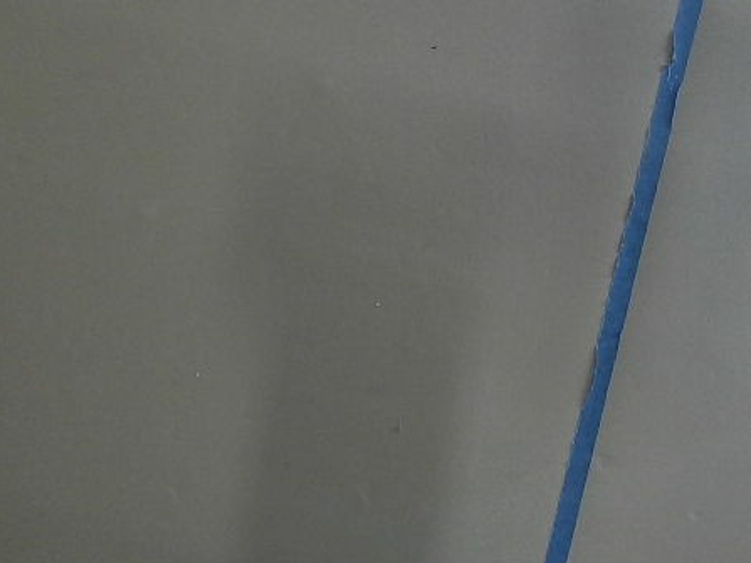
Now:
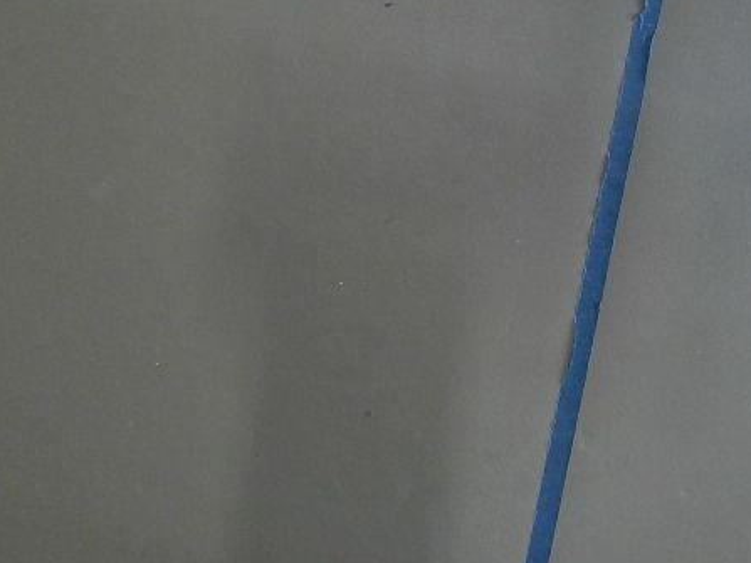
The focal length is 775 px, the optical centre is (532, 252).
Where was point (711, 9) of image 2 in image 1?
[734, 64]
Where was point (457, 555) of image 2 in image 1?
out of view
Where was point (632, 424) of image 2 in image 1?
[647, 448]
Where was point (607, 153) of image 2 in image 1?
[633, 193]
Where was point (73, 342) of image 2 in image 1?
[118, 350]
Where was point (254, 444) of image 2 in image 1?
[287, 455]
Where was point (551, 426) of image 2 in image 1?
[570, 447]
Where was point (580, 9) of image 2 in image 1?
[613, 59]
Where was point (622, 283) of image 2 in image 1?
[642, 315]
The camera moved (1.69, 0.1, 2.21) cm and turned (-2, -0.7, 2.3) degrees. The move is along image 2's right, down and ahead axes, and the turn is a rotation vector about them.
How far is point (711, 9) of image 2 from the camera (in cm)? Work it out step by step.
In image 1: (734, 64)
Lens distortion: small
Corrected for the turn = (734, 64) rotated by (2, 0.7, -2.3) degrees = (738, 26)
Disparity in x = 738 - 711 = 27 px
Pixels from centre = 738 - 532 = 206 px
Depth = (focal length × move right - pixels from centre × move ahead) / disparity = (775 × 1.69 - 206 × 2.21) / 27 = (1309.75 - 455.26) / 27 = 854.49 / 27 = 31.6 cm
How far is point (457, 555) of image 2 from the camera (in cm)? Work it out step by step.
In image 1: out of view, so can't triangulate
Depth by eye ≈ 34.7 cm
